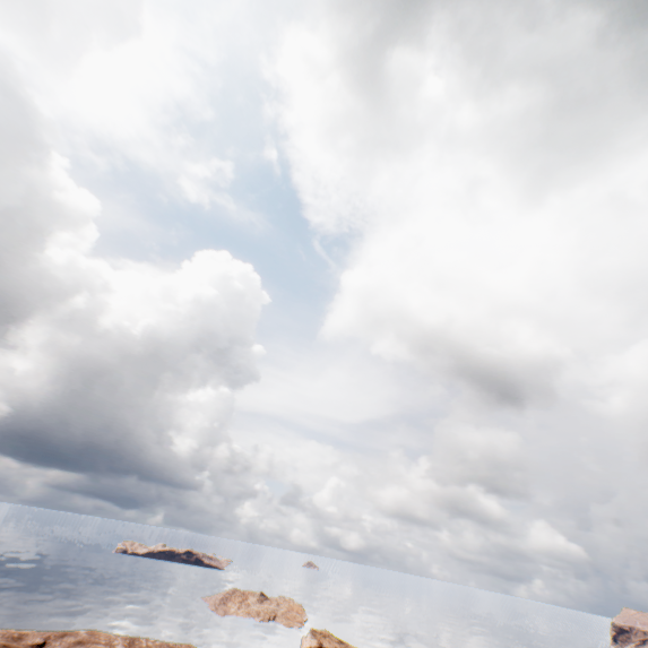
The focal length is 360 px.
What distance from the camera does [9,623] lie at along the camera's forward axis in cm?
5826

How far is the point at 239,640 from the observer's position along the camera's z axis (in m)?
71.9

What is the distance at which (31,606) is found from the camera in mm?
67613

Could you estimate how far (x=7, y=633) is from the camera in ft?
108

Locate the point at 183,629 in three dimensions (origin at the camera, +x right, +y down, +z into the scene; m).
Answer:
(-28.32, 61.54, 71.98)

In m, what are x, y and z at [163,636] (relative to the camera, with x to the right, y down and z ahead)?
(-29.86, 57.94, 66.25)

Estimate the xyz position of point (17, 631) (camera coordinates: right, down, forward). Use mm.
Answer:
(-29241, 29346, 33927)

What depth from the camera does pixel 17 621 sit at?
196 feet

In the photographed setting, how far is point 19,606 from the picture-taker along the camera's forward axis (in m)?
66.5

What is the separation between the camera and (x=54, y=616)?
64.9m

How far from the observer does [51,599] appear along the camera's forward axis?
242 ft

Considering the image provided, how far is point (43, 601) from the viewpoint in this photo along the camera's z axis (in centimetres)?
7202
